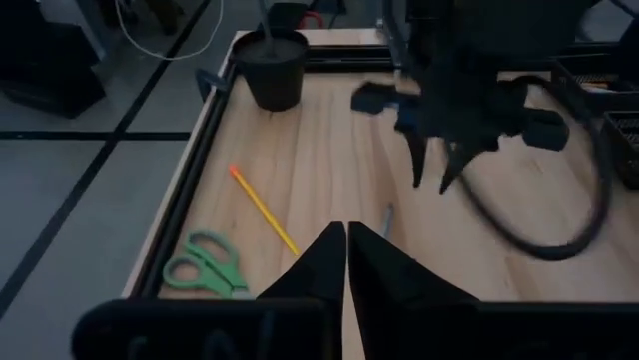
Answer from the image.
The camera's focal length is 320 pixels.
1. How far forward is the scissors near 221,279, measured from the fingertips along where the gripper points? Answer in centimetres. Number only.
19.6
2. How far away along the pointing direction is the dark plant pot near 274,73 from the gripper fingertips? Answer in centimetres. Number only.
41.8
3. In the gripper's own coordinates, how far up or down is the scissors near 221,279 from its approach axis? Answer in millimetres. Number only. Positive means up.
-162
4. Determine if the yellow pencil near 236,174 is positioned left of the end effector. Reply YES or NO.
YES.
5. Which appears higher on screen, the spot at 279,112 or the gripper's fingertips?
The spot at 279,112.
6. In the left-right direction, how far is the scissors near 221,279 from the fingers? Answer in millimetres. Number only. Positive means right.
-120
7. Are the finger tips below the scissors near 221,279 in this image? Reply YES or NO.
NO.
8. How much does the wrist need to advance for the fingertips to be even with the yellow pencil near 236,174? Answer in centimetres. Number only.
33.2
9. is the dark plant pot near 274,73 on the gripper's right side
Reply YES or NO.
NO.
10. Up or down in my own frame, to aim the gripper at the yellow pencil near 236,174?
down
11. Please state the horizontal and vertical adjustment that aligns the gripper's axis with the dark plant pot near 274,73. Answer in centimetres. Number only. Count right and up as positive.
[-8.4, 4.4]
